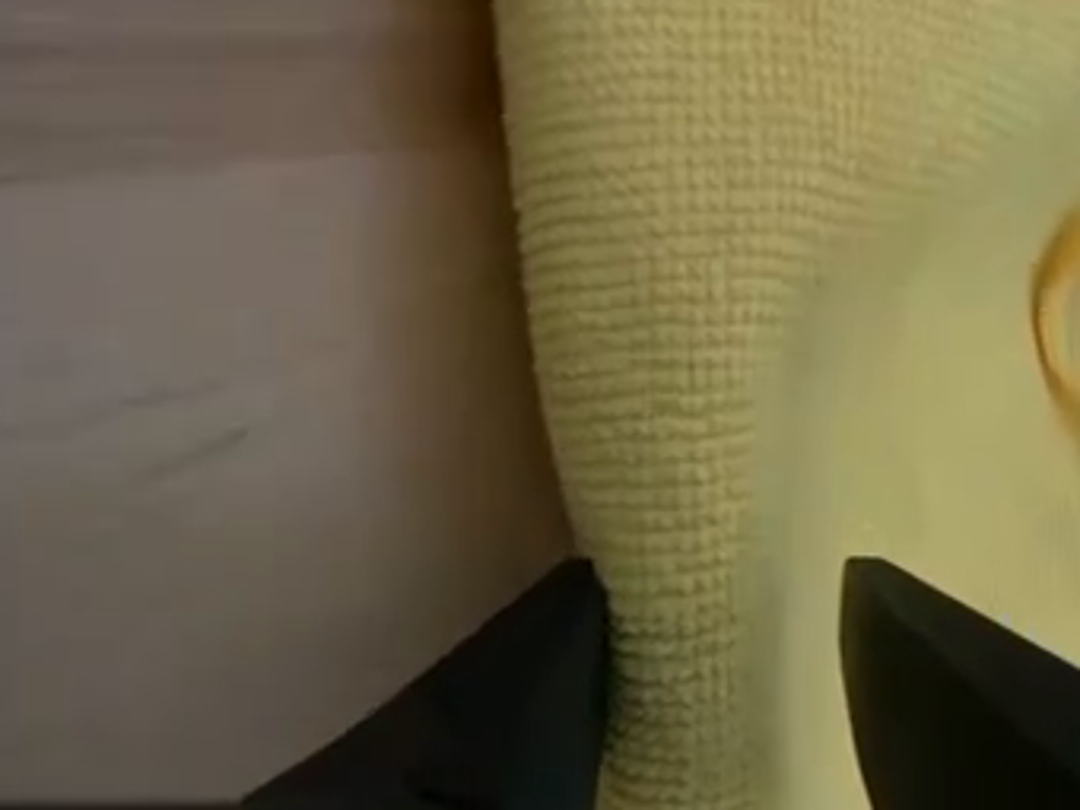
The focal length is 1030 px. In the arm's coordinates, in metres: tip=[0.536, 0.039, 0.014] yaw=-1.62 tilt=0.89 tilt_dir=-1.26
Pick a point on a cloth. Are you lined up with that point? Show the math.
Cloth: at (859, 106)
Where the gripper would land if lowered straight down: (731, 613)
Gap right in the picture ≈ 0.017 m
Gap up in the picture ≈ 0.055 m
Picture right, in the arm's axes = (cos(yaw), sin(yaw)) = (cos(-1.62), sin(-1.62)) = (-0.049, -0.999)
Picture up, in the arm's axes = (-sin(yaw), cos(yaw)) = (0.999, -0.049)
Move = gap right · picture right + gap up · picture up = 0.017 · (-0.049, -0.999) + 0.055 · (0.999, -0.049) = (0.054, -0.020) m
New position = tip + move = (0.536, 0.039) + (0.054, -0.020) = (0.590, 0.019) m
Distance to move = √(0.054² + (-0.020)²) = 0.058 m
Lined up (within 0.02 m)? 0.058 ≥ 0.02, so no
